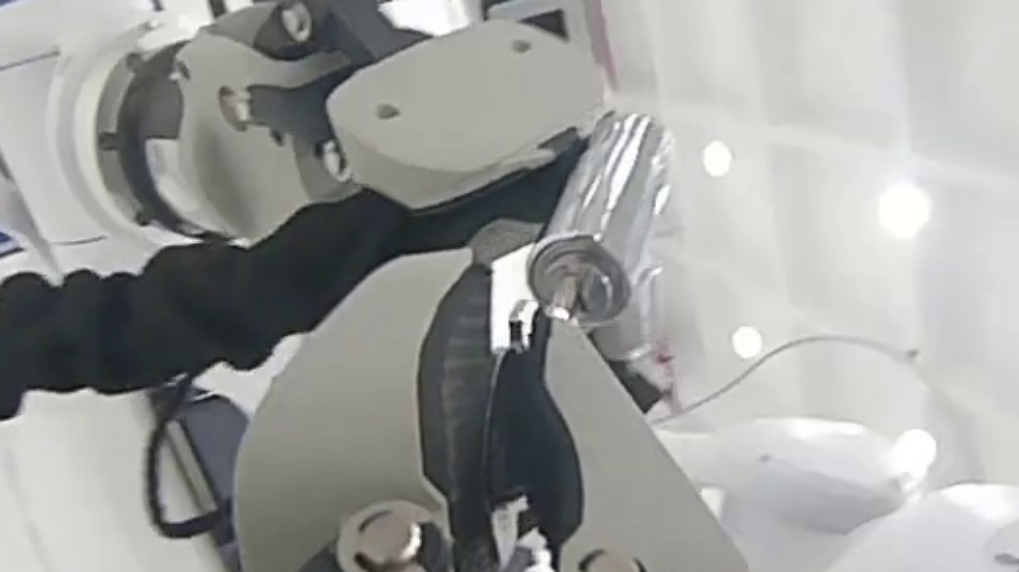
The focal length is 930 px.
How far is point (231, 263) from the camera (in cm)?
18.8
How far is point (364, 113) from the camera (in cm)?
18.4
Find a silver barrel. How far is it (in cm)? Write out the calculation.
Pixel: (592, 256)
Endpoints: (563, 194), (650, 237)
Size in the image = sqrt((650 - 563)^2 + (237 - 194)^2) = 97 px
Actual size ≈ 1.6 cm
Distance from the camera = focal length * actual size / size in the image = 930 * 1.6 / 97 = 15.3 cm
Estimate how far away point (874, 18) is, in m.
5.651
